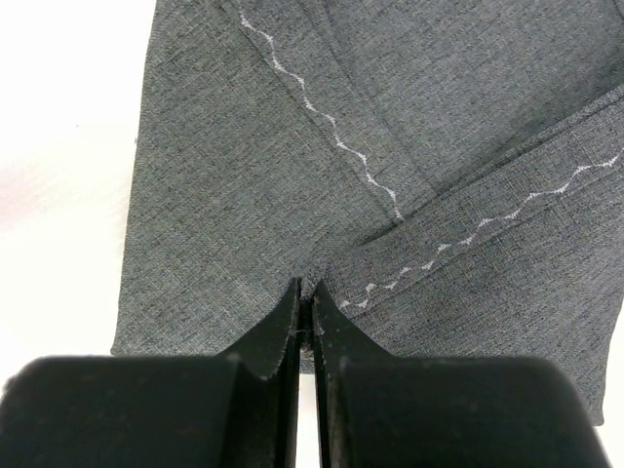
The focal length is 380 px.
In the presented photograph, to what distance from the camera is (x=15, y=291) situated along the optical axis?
176 mm

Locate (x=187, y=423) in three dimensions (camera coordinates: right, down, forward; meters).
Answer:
(-0.010, 0.016, 0.031)

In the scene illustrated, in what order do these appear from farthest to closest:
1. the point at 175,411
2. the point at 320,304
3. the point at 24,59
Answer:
1. the point at 24,59
2. the point at 320,304
3. the point at 175,411

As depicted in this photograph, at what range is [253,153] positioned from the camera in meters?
0.177

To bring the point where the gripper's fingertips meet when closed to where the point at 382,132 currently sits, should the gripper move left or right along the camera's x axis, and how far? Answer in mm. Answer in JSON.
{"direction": "right", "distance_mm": 36}

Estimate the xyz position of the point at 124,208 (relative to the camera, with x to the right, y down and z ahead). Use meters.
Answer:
(-0.087, -0.013, 0.177)

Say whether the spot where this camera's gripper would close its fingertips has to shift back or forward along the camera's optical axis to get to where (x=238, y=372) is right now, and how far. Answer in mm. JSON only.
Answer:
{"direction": "back", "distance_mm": 110}

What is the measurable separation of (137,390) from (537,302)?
0.199m

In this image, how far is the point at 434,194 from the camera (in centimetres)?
18.7

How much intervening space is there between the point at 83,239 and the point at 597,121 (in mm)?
253

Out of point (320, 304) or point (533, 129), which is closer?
point (320, 304)

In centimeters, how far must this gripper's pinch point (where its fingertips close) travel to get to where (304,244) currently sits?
3.7

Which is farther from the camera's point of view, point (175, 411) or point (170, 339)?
point (170, 339)

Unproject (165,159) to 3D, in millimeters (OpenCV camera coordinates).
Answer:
(-65, -34, 170)

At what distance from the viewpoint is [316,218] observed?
182 millimetres

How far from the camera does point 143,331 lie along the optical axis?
6.81 inches

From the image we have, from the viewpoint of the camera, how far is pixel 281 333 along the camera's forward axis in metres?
0.094

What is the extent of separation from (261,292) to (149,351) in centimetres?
5.8

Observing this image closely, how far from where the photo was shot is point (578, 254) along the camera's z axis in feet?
0.605

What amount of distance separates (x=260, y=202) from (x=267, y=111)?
42mm

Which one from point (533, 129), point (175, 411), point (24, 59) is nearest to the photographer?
point (175, 411)

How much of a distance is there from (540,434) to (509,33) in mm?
206

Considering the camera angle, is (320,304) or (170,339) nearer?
(320,304)

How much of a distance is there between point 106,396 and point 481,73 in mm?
205

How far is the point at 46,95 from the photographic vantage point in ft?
0.554

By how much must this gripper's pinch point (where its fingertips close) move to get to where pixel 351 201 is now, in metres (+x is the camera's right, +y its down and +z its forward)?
(0.022, -0.037, 0.034)

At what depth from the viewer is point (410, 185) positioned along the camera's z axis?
0.605 feet
